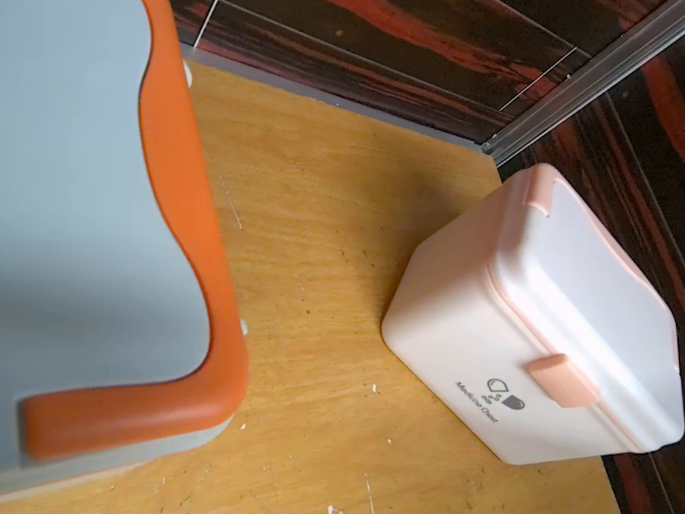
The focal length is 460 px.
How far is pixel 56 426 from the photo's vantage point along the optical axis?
118 mm

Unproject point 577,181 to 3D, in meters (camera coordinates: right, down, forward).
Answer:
(0.322, -0.092, 0.715)

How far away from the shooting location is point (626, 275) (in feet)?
1.450

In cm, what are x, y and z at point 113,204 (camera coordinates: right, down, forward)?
(-8.3, -1.7, 15.9)

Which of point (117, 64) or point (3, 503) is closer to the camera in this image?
point (117, 64)

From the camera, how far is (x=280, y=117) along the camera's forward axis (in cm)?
49.2

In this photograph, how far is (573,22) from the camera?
0.612 m

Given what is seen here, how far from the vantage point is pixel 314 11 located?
1.546 feet

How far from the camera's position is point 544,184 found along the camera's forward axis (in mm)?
413

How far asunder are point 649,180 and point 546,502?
0.397 metres

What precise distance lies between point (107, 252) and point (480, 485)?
426mm

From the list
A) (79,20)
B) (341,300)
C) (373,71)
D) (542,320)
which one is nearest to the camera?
(79,20)

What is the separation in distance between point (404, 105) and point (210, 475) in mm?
506

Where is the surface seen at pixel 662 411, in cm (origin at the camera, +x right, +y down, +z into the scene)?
(24.5, 11.6, 38.2)

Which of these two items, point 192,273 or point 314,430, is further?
point 314,430

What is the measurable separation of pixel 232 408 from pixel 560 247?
0.305 metres

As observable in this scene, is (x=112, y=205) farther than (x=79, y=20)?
No

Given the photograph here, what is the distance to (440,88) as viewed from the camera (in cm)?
63.8

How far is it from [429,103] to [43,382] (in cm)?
61.1

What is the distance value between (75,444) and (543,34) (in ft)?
2.134

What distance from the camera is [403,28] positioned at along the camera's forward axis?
0.529 metres

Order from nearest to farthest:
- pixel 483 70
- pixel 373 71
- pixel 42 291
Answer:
pixel 42 291
pixel 373 71
pixel 483 70

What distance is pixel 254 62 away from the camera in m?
0.497
